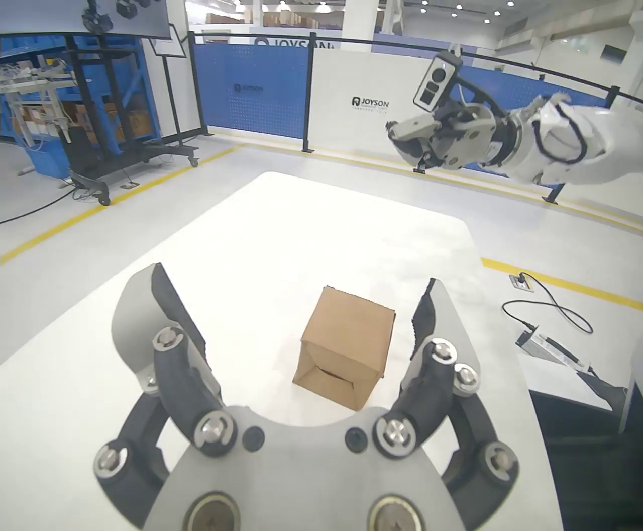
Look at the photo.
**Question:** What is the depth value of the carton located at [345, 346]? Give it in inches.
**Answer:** That's 8 in.

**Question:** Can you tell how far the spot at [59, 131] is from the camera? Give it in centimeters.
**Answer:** About 154 cm.

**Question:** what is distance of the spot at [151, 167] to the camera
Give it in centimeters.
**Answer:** Around 231 cm.

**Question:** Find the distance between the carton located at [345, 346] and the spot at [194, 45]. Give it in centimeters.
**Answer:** Close to 399 cm.

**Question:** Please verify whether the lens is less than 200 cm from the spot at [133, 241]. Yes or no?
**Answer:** Yes

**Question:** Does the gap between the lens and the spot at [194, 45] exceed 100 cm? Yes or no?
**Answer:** Yes

